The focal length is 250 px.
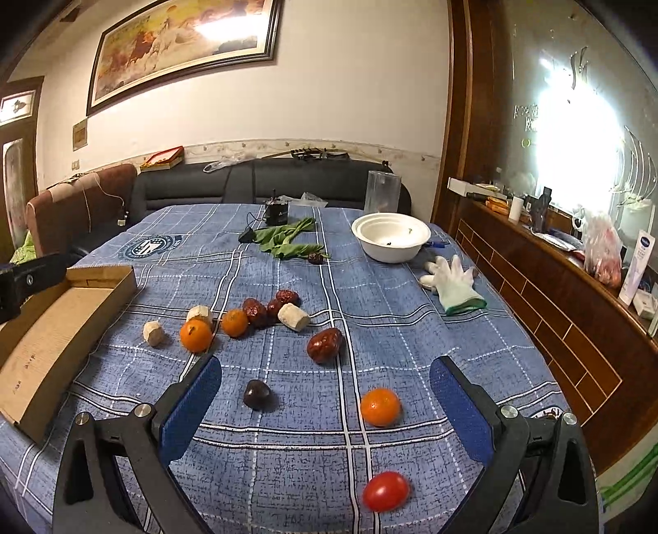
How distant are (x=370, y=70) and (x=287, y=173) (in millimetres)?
909

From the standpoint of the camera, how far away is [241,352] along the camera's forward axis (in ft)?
0.816

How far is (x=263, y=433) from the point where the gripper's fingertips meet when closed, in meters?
0.104

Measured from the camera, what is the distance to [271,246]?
1.509 ft

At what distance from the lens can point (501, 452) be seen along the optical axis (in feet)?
0.143

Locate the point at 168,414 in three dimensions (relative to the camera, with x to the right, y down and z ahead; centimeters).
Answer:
(-5.0, 4.2, 6.2)

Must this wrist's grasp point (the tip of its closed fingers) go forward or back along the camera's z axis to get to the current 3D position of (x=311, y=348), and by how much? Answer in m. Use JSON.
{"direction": "forward", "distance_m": 0.105}

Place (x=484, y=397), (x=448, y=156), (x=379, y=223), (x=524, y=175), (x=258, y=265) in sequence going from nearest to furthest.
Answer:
(x=484, y=397) → (x=258, y=265) → (x=379, y=223) → (x=524, y=175) → (x=448, y=156)

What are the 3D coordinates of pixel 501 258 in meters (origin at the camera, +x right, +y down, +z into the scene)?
(0.559, -0.080, 0.659)

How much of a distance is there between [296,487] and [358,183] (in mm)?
1406

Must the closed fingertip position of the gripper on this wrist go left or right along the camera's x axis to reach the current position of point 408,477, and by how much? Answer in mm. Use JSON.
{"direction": "right", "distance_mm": 63}

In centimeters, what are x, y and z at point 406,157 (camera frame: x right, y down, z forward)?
(52.7, -81.7, 142.8)

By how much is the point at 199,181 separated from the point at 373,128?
1122mm

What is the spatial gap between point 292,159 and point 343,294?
1274mm

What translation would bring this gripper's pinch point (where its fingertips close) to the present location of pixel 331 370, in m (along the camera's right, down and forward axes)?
(0.005, 0.049, 0.109)

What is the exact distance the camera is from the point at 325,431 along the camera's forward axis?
0.584 ft

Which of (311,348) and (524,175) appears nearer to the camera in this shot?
(311,348)

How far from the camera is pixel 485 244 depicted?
2.499 feet

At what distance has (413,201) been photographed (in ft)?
5.098

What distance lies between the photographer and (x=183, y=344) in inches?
9.02

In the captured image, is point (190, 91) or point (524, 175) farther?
point (190, 91)

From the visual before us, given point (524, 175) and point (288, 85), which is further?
point (288, 85)

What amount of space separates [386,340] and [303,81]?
1.649 m

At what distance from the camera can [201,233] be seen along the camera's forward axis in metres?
0.525

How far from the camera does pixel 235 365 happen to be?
0.231 metres

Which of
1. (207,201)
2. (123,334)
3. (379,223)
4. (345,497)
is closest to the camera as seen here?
(345,497)

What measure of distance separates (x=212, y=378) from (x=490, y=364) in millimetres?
286
